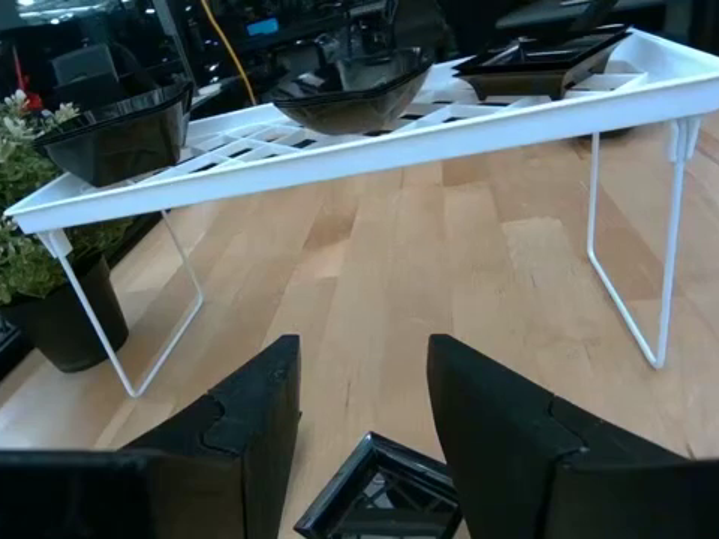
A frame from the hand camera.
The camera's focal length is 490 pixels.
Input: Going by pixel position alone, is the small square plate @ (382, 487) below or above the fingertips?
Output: below
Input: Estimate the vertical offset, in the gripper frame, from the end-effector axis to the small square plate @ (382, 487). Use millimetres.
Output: down by 123
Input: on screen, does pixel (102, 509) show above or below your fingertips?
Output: below
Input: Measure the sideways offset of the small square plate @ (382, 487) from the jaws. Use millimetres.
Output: right by 21
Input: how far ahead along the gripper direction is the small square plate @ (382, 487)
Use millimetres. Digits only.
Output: 90
